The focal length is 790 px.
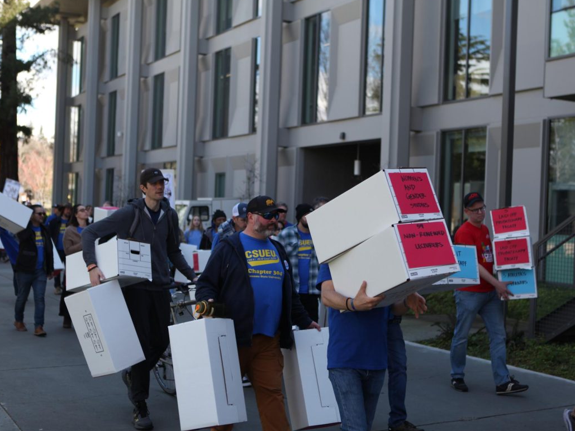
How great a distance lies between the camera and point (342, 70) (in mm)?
24038

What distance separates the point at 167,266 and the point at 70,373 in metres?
2.67

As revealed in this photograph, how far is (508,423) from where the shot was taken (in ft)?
23.0

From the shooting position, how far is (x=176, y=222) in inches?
279

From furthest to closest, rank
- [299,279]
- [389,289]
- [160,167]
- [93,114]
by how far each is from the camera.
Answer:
[93,114]
[160,167]
[299,279]
[389,289]

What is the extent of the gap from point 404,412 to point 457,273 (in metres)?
1.50

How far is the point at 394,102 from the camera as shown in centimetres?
2109

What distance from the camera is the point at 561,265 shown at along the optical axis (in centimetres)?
1130

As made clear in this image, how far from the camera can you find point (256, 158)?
27293mm

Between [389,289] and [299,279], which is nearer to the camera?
[389,289]

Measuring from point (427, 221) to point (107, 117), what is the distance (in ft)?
132

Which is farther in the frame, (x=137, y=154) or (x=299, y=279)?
(x=137, y=154)

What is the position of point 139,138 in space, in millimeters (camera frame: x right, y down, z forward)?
(-7259, -3766, 38503)

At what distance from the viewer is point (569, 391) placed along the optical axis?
833 centimetres

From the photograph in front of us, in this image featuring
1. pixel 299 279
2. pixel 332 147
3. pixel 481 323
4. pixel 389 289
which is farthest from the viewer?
pixel 332 147

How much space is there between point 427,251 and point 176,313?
360 cm

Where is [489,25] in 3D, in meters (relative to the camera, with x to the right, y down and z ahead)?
(4.94, -4.65, 19.27)

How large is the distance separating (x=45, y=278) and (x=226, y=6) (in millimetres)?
21200

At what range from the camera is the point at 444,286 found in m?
5.93

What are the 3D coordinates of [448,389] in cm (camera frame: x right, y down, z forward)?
(172, 185, 838)

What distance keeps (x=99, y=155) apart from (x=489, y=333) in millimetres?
38709

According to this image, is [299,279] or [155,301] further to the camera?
[299,279]

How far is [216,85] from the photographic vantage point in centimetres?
3132
